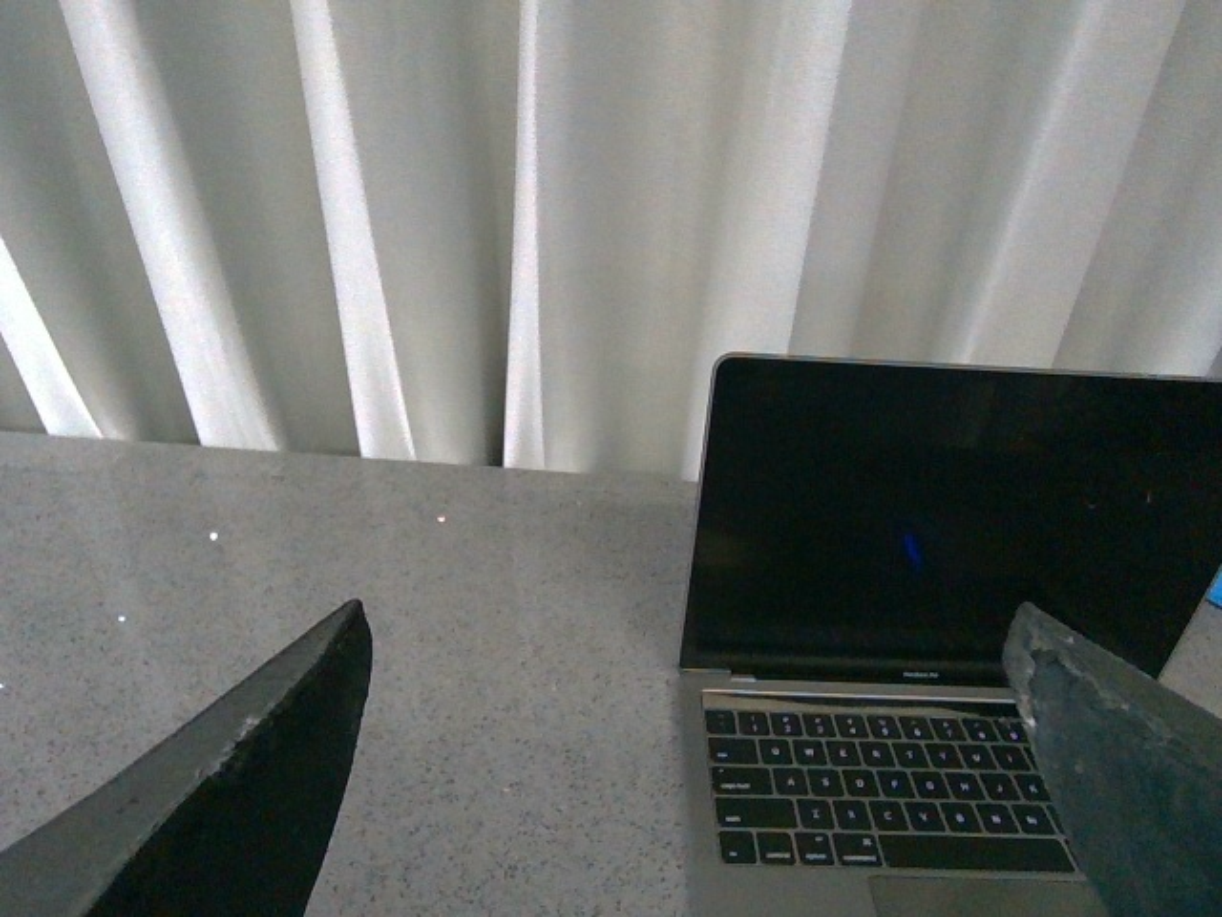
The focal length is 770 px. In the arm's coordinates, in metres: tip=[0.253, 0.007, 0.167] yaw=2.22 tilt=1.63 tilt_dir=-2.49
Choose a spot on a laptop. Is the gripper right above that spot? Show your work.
Laptop: at (863, 765)
Where the gripper would land: below the picture
Offset right in the picture ≈ 0.138 m
Offset up in the picture ≈ 0.215 m
Picture right, in the arm's axes = (cos(yaw), sin(yaw)) = (cos(2.22), sin(2.22)) = (-0.605, 0.797)
Picture up, in the arm's axes = (-sin(yaw), cos(yaw)) = (-0.797, -0.605)
Move = offset right * picture right + offset up * picture up = 0.138 * (-0.605, 0.797) + 0.215 * (-0.797, -0.605) = (-0.255, -0.020) m
New position = tip + move = (0.253, 0.007) + (-0.255, -0.020) = (-0.002, -0.013) m
Distance to move = sqrt((-0.255)^2 + (-0.020)^2) = 0.256 m
Lined up (within 0.02 m)? 0.256 >= 0.02, so no
